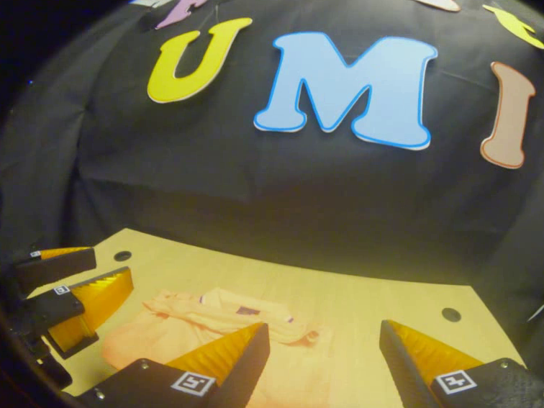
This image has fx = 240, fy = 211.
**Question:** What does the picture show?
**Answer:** Robot grippers with yellow-orange fingers reach over an orange garment on a pale wooden table, with colourful cut-out letters on a black backdrop behind.

**Question:** How far from the camera would you say the worktop at pixel 410,304 is (centimeters)? Answer in a sentence.
**Answer:** The distance from the camera to the worktop at pixel 410,304 is 38.8 cm.

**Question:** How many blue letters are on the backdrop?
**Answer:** Just one

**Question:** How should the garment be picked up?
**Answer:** Gently pinch a fabric edge and lift slowly

**Question:** What is the distance between the camera and the point at 165,298 (centimeters)? Answer in a sentence.
**Answer:** From the look of it, the point at 165,298 is 38.1 cm from the camera.

